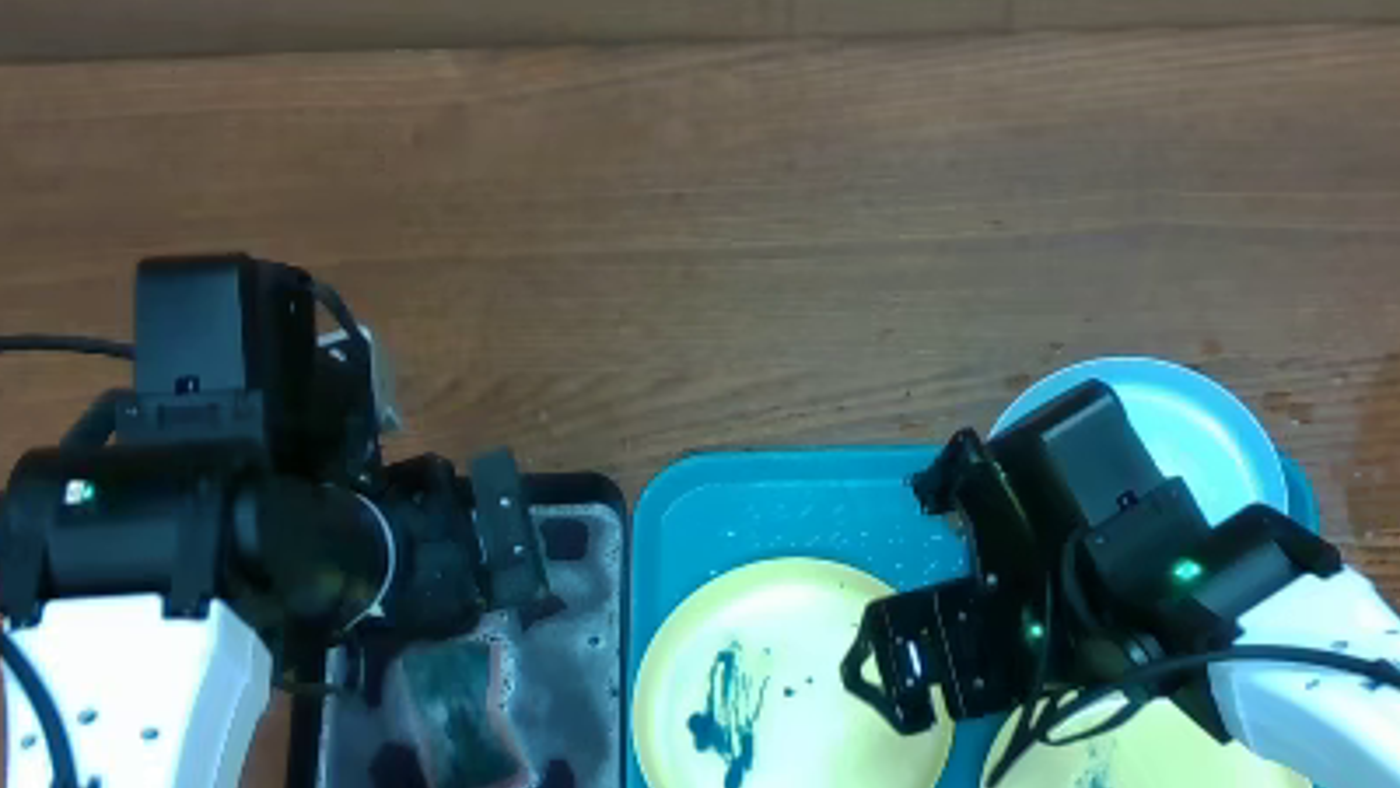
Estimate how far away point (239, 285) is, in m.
0.541
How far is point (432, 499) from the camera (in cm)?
65.3
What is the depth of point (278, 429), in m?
0.567
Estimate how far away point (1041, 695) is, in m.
0.762
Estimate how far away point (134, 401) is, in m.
0.537
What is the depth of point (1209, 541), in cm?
61.9
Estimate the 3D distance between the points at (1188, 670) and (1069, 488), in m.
0.098
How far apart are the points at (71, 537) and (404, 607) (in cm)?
19.0
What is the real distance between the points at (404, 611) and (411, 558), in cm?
2.2
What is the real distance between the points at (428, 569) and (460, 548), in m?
0.016
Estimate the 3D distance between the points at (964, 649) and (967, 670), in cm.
1.0
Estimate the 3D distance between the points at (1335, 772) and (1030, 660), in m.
0.199
